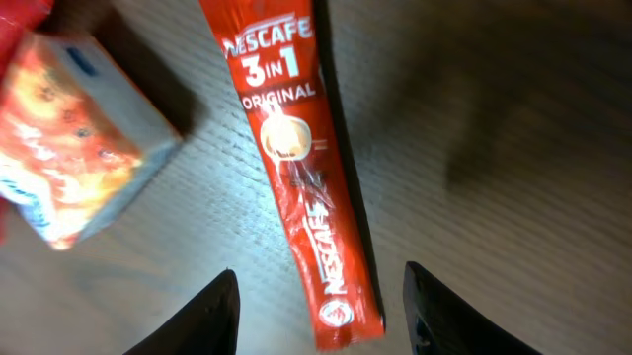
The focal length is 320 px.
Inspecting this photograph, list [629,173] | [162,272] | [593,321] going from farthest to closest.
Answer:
[162,272], [593,321], [629,173]

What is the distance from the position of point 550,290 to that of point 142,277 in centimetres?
19.3

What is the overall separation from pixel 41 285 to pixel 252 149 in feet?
0.607

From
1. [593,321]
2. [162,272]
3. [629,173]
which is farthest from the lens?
[162,272]

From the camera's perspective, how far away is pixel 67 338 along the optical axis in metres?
0.223

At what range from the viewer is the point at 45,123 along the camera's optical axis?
10.4 cm

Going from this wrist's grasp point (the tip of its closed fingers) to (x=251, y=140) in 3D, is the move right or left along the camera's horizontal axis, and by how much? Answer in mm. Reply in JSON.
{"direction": "left", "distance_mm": 24}

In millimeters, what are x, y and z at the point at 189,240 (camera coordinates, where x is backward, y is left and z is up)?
(-155, 60, -31)

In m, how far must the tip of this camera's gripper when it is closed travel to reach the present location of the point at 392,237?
0.047

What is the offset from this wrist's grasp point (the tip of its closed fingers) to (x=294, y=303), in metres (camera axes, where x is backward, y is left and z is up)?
(-0.062, 0.009, -0.028)

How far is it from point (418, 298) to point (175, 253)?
0.414 feet

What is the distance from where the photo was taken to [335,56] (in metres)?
0.104

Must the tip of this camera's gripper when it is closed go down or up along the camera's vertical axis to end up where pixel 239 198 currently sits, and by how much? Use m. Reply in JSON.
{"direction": "up", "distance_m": 0.025}

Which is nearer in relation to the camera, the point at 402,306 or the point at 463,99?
the point at 463,99

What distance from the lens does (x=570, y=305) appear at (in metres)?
0.123

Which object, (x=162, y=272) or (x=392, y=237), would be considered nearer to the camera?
(x=392, y=237)

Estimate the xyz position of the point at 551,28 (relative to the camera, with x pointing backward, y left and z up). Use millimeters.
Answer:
(-88, -66, 41)

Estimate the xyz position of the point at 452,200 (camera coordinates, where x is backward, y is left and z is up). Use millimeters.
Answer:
(-116, -51, -9)

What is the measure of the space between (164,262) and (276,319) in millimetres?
65

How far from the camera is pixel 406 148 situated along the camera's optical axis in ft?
0.366

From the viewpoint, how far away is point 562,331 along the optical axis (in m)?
0.129

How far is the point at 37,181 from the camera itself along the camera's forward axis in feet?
0.389

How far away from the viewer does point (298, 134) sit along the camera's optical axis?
4.04 inches

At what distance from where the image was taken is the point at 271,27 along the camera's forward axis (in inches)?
3.67

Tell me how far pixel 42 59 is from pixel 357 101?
0.329 ft

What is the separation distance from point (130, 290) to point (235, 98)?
0.138 metres
